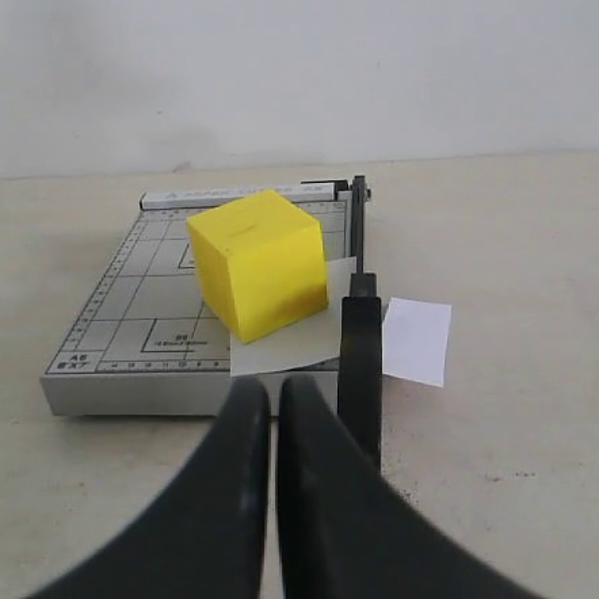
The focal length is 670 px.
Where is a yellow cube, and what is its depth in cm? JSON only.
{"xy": [256, 245], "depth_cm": 37.0}
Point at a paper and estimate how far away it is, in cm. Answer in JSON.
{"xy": [416, 327], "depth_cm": 38.2}
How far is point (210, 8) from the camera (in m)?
0.621
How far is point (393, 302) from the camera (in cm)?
40.4
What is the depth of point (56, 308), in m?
0.518
